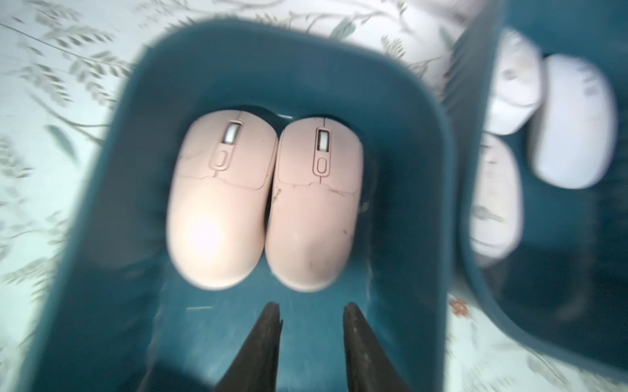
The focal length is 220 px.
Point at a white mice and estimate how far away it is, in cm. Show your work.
Position in the image: (225, 164)
Endpoints: (207, 288), (231, 110)
Size in the image = sqrt((231 - 207)^2 + (288 - 110)^2) = 180 px
True size ≈ 11.2 cm
Distance = focal length * true size / size in the image = 220 * 11.2 / 180 = 13.7 cm
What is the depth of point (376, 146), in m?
0.177
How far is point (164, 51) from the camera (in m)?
0.116
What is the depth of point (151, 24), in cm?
18.6
